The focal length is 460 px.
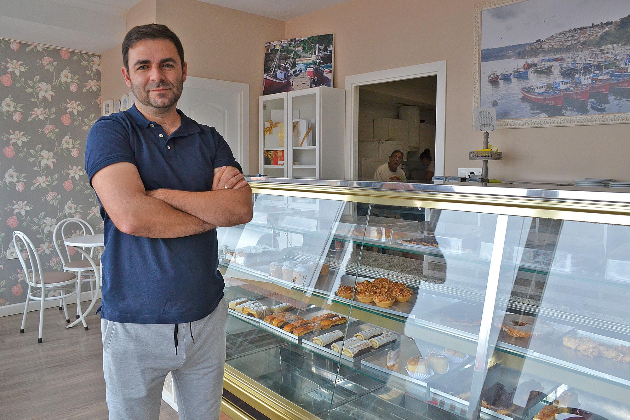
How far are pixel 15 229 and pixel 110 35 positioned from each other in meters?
2.17

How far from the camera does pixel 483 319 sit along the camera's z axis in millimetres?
1458

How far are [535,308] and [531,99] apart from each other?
2.50 meters

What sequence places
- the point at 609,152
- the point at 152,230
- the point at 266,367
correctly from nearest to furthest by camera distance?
the point at 152,230, the point at 266,367, the point at 609,152

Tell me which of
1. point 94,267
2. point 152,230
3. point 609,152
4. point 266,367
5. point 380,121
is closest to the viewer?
point 152,230

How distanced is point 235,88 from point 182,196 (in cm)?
369

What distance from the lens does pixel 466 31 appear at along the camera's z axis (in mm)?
3682

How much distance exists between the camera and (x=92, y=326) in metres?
4.21

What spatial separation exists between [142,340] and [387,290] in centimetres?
93

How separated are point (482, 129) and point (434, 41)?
931mm

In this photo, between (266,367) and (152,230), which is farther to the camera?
(266,367)

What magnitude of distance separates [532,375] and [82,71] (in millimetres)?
5255

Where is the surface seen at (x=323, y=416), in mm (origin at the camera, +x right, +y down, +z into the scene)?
(37, 842, 1866)

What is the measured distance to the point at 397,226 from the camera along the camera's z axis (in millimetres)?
1786

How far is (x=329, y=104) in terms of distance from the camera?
4.49m

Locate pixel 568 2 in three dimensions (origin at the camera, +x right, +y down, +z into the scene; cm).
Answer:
(175, -143, 316)

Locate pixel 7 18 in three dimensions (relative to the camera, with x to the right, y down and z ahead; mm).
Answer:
(-2587, -1611, 3848)

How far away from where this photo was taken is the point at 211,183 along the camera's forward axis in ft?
4.86

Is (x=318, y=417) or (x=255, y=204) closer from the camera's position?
(x=318, y=417)

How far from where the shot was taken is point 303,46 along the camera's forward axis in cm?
483

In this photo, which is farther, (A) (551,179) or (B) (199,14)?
(B) (199,14)

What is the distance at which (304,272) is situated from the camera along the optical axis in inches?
85.8

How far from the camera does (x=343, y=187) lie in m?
1.87
